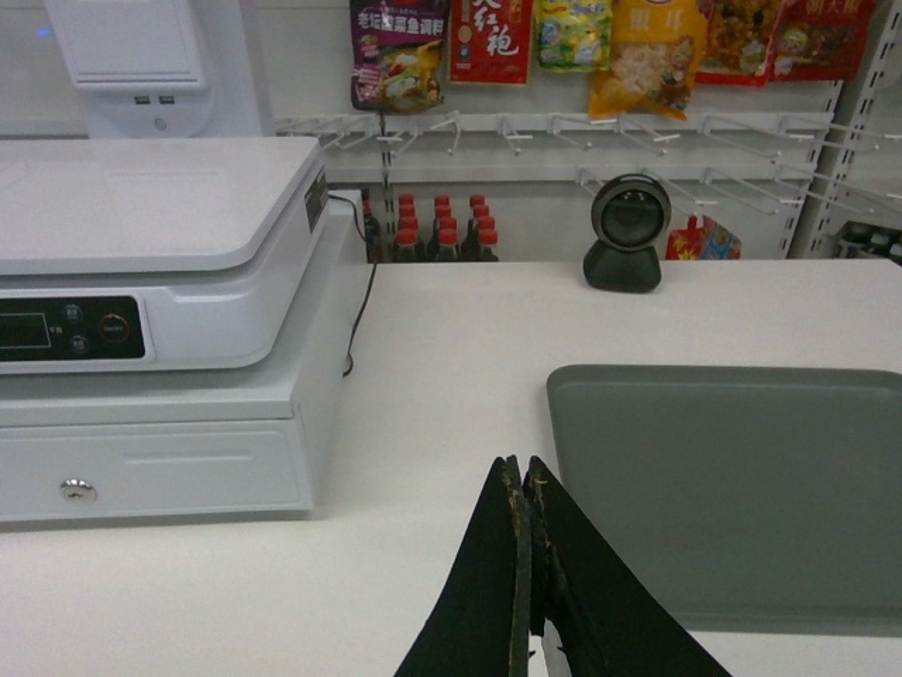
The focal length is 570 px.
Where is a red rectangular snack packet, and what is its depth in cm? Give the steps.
Location: (491, 40)
Edge pixels: (448, 43), (530, 43)
Span in the image = 530 - 448 = 82 px
Actual span: about 14.1 cm
Depth = focal length * actual span / span in the image = 570 * 14.1 / 82 = 98.0 cm
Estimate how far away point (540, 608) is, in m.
0.085
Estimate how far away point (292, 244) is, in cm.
39.8
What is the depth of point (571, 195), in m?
1.161
